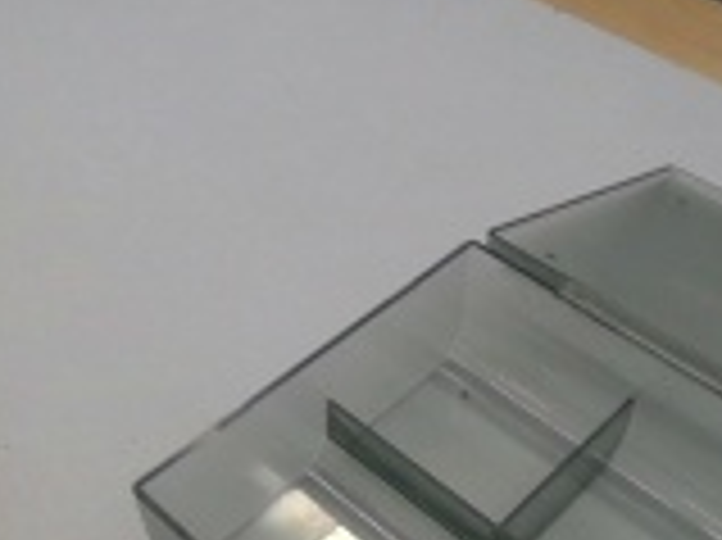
Query: Pixel (283, 342) — depth? Roughly is fine. Answer in a sentence.
Result: Its depth is about 315 mm.
Query: What depth does the camera see pixel (574, 406) at? Roughly is fine. Tell me briefly.
Result: About 288 mm.
Query: Give an estimate of the distance between pixel (220, 206) and pixel (556, 297). Roughly is fine. Answer in a sentence.
Result: It comes to 144 mm.
Query: In three-dimensional space, how far apart are pixel (283, 342) and pixel (574, 406)? Roughly is fine. Tell me briefly.
Result: Roughly 93 mm.
Query: how far between pixel (642, 387) and pixel (479, 442)
Roughly is fine. Answer in a sentence.
Result: That's roughly 50 mm.
Query: Where along the depth axis is pixel (220, 206), counting from the camera? Roughly is fine. Tell me briefly.
Result: 365 mm or so.
Query: Please tell me the depth of pixel (642, 387) as seen from the camera. Roughly is fine. Tell me briefly.
Result: Somewhere near 264 mm.
